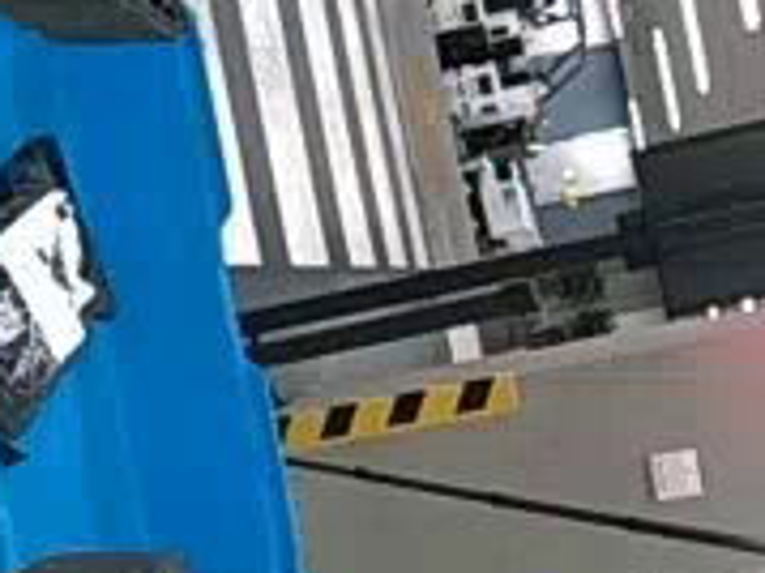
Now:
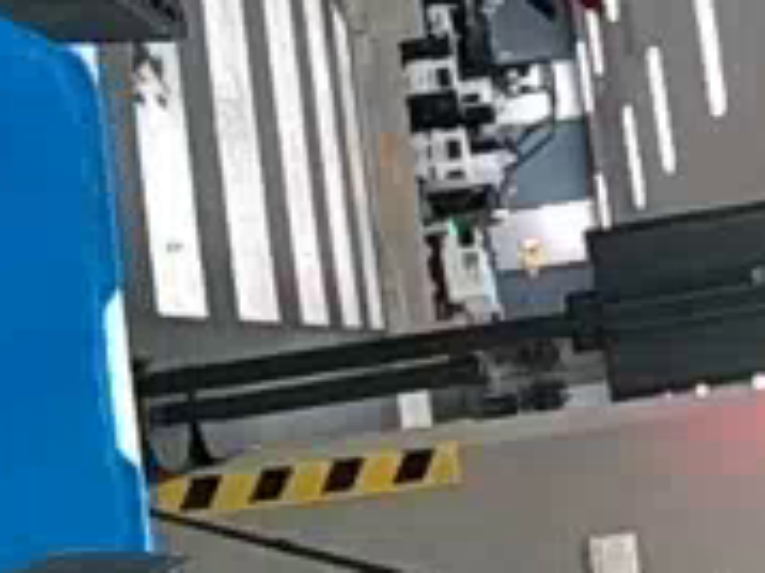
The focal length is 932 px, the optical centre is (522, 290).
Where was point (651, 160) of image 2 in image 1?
[685, 82]
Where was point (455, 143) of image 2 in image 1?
[485, 78]
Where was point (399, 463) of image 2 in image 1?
[460, 394]
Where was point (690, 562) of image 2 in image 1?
[750, 474]
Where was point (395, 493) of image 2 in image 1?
[457, 423]
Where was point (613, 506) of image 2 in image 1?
[672, 423]
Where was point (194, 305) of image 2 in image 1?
[248, 254]
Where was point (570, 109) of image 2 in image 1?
[599, 35]
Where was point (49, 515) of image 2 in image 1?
[191, 420]
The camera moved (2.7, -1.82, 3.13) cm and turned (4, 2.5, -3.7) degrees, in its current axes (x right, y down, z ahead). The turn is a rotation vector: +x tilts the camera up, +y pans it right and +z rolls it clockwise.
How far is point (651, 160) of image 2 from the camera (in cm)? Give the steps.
Match in image 1: (685, 82)
Lens distortion: small
Without the rotation = (685, 82) rotated by (-4, -2.5, 3.7) degrees = (652, 160)
Shift in x = 652 - 651 = 1 px, too small to triangulate
Depth by eye ≈ 826.9 cm
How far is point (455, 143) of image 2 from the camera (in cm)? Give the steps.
Match in image 1: (485, 78)
Lens distortion: small
Without the rotation = (485, 78) rotated by (-4, -2.5, 3.7) degrees = (456, 142)
Shift in x = 456 - 455 = 1 px, too small to triangulate
Depth by eye ≈ 860.7 cm
